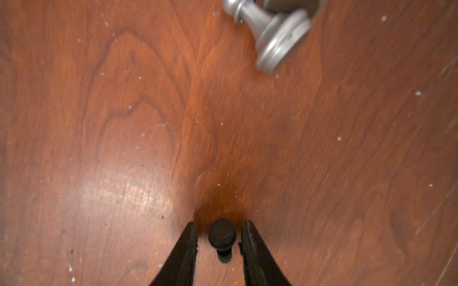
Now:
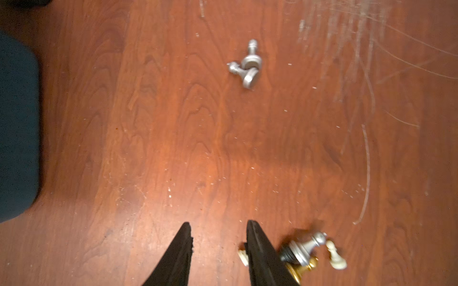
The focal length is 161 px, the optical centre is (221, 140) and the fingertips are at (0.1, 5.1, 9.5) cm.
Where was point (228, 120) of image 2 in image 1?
[206, 144]
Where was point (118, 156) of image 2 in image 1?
out of view
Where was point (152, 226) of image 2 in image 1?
out of view
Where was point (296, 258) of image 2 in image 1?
out of view
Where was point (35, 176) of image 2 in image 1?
out of view
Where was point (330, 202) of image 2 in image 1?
out of view
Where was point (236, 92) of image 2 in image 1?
[236, 76]
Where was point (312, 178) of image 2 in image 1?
[351, 268]
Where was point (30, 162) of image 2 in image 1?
out of view
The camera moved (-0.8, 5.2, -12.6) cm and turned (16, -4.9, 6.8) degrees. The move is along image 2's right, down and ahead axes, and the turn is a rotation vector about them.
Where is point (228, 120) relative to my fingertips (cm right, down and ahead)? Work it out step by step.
Match in image 1: (206, 144)
Lens distortion: small
With the camera's turn undone = (206, 144) rotated by (-16, 4.9, -6.8) degrees = (223, 191)
Shift in y = 191 − 120 = 71 px
Pixels from centre = 191 − 140 = 51 px
Depth = (focal length × move down − pixels from centre × move ahead) ÷ shift = (161 × 5.2 − 51 × (-12.6)) ÷ 71 = (837.2 − (-642.6)) ÷ 71 = 1479.8 ÷ 71 = 20.8 cm
Right of the camera = (x − centre x) × depth ÷ focal length = (228 − 221) × 20.8 ÷ 161 = 0.9 cm
Down from the camera = (y − centre y) × depth ÷ focal length = (120 − 140) × 20.8 ÷ 161 = -2.6 cm
Offset = (right, down, depth) − fingertips = (0.9, -2.6, 20.8) − (0.1, 5.1, 9.5) = (0.8, -7.7, 11.3) cm
Between the fingers? no
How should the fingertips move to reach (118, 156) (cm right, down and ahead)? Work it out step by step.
Match in image 1: out of view, so can't triangulate
Depth by eye ≈ 21.3 cm
Right of the camera ≈ -13.7 cm
Down from the camera ≈ 1.9 cm
Offset = (right, down, depth) − fingertips = (-13.7, 1.9, 21.3) − (0.1, 5.1, 9.5) = (-13.8, -3.2, 11.8) cm
Between the fingers? no
